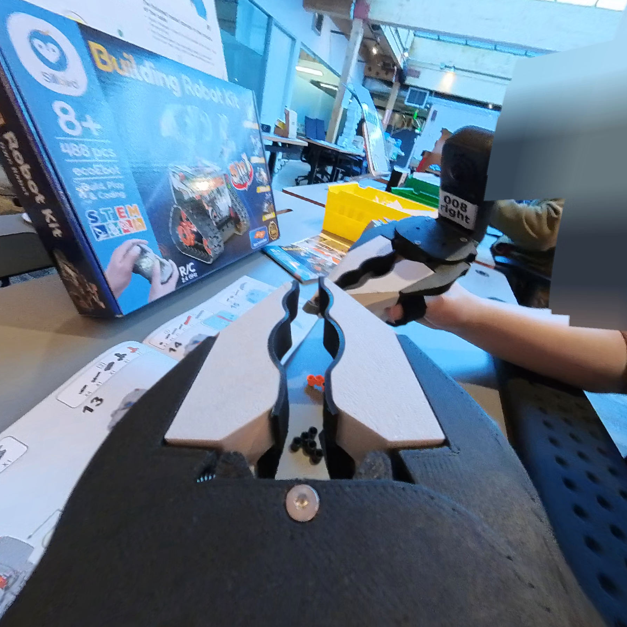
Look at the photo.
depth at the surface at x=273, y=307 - 11.0 centimetres
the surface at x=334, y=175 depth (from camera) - 483.4 centimetres
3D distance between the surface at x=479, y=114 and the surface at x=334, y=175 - 221.9 centimetres
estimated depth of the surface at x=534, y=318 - 33.1 centimetres
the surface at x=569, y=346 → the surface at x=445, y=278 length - 21.6 centimetres
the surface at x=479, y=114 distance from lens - 330.3 centimetres
